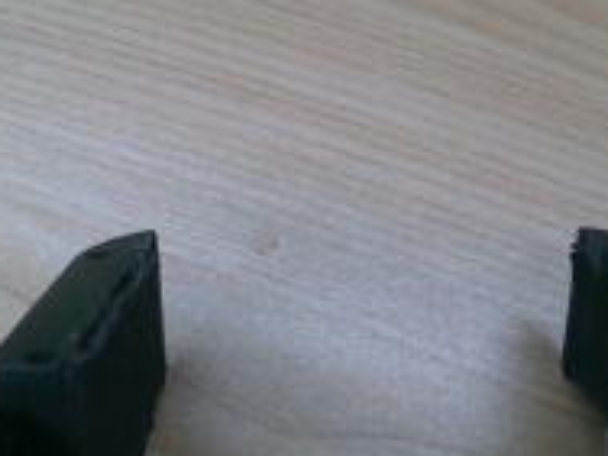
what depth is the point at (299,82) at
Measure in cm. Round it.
14
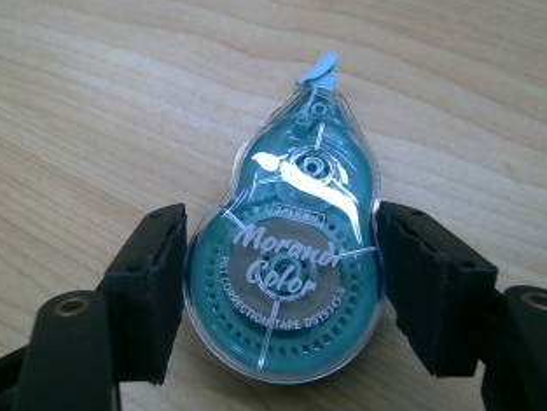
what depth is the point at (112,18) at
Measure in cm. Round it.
14
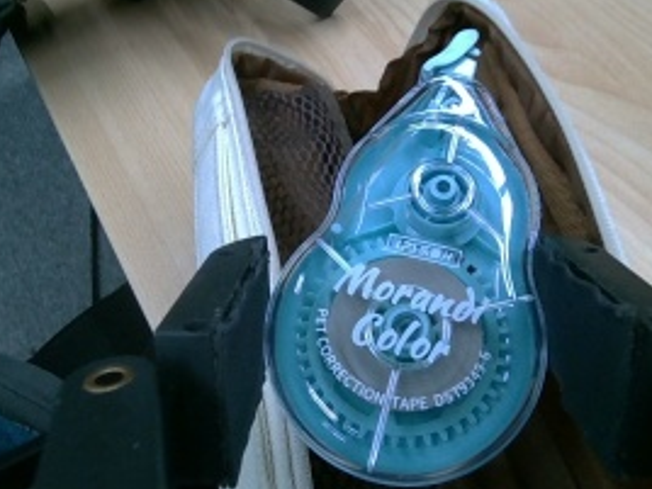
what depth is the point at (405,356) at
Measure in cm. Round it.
9
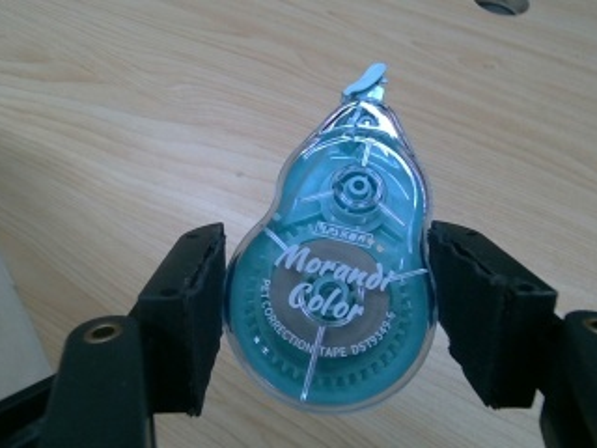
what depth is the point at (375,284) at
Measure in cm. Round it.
9
